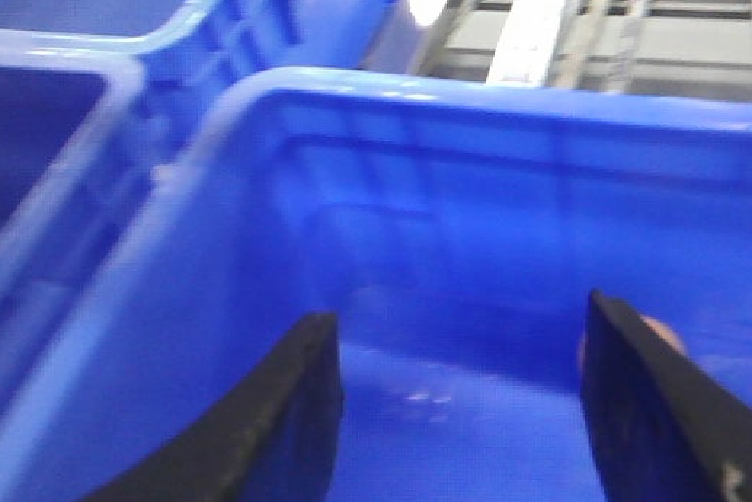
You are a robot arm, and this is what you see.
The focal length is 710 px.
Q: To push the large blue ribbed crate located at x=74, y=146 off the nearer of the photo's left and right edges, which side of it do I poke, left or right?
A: right
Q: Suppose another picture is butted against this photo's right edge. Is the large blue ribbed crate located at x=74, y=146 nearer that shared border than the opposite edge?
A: no
